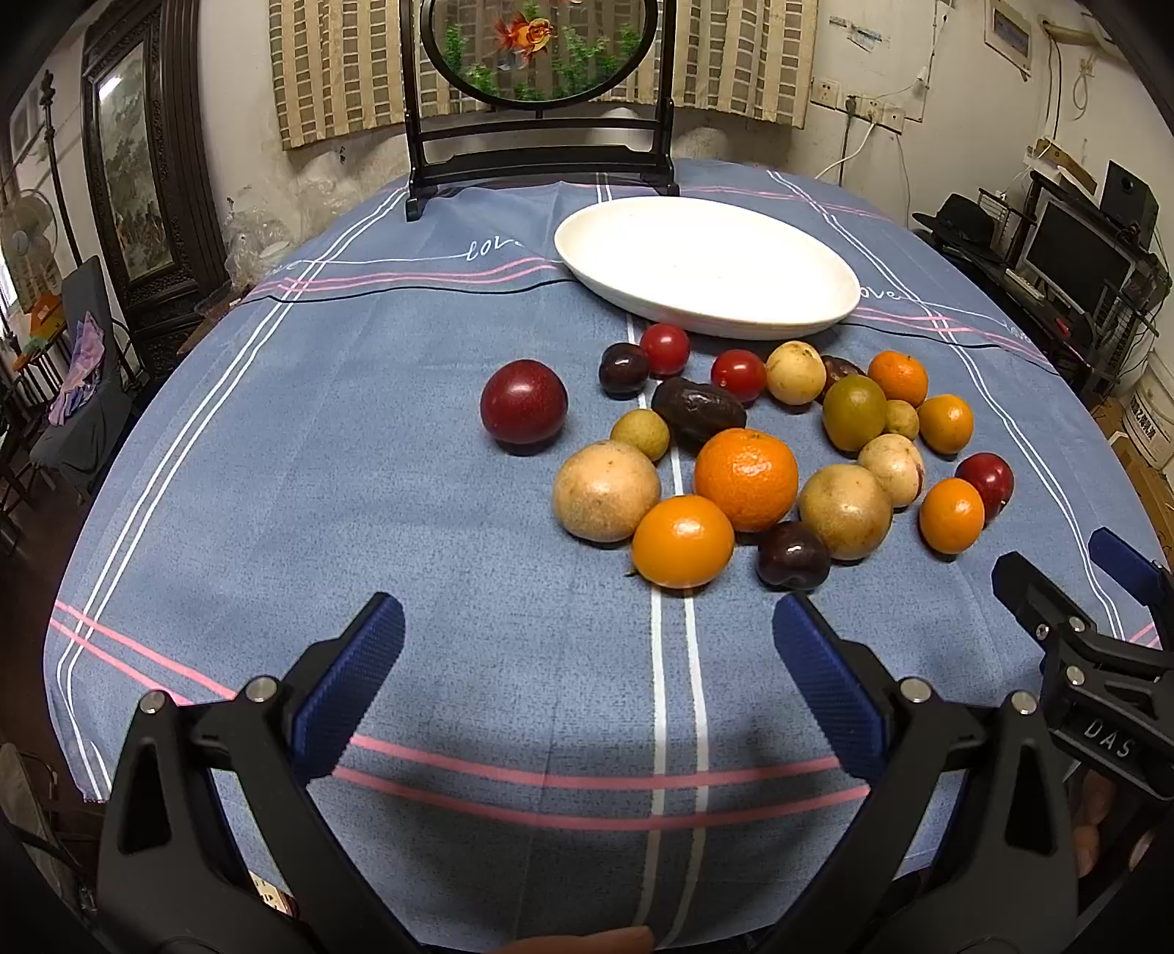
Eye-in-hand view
**How far away does the red plum at (523,402) sit from the point where this was shot?
A. 0.203 meters
B. 0.307 meters**
A. 0.203 meters

**Need the closer of the blue tablecloth at (366,456) and the white oval plate at (704,265) to the camera.
A. the white oval plate
B. the blue tablecloth**
B. the blue tablecloth

**how far away is the round goldfish screen at (539,88) from the blue tablecloth at (366,456)
A. 0.132 meters
B. 0.065 meters
C. 0.267 meters
D. 0.540 meters**
D. 0.540 meters

**teleop here, will the red plum at (523,402) fit between the pads at 0.056 meters open?
A. Yes
B. No**
A. Yes

